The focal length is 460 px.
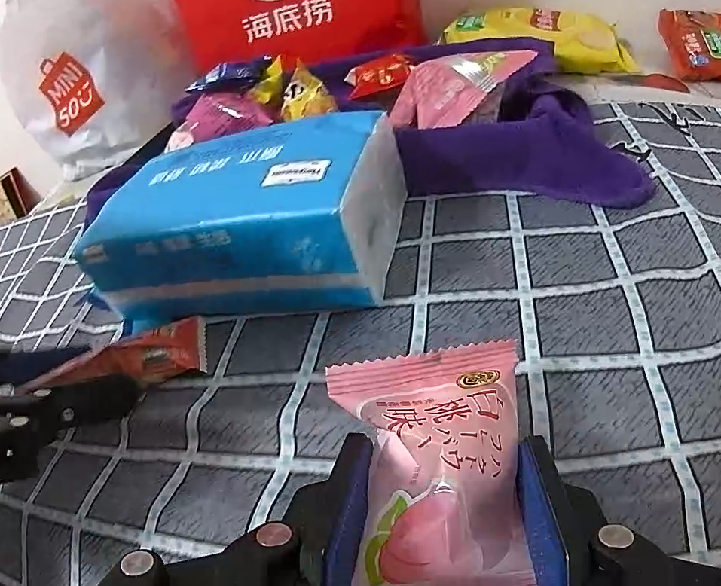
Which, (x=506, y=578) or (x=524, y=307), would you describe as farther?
(x=524, y=307)

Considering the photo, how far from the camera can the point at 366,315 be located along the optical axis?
0.633 feet

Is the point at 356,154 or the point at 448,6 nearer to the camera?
the point at 356,154

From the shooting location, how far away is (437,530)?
0.289ft

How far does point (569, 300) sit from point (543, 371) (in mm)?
37

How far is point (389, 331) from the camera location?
18.2cm

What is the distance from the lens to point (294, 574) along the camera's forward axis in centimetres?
7.0

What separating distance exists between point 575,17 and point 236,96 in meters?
0.33

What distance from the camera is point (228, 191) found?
0.18m

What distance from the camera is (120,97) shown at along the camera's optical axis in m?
0.43

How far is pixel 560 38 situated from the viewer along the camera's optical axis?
0.35 metres

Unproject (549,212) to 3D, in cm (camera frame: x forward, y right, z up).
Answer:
(21.2, 9.1, 4.1)

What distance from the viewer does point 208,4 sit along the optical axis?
387 millimetres

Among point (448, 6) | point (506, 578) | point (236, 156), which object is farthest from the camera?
point (448, 6)

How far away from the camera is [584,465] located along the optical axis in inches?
4.73

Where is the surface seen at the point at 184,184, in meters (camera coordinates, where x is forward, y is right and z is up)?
(0.202, -0.083, 0.050)

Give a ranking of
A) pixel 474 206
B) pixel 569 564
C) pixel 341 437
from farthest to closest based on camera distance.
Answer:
pixel 474 206 → pixel 341 437 → pixel 569 564

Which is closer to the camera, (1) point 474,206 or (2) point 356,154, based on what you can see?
(2) point 356,154

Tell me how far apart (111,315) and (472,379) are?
22.5 cm

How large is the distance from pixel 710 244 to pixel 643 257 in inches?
1.34

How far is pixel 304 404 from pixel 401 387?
2.31 inches

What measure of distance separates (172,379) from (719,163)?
32.0cm

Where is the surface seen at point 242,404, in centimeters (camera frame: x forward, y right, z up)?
(17.4, -4.7, -4.2)
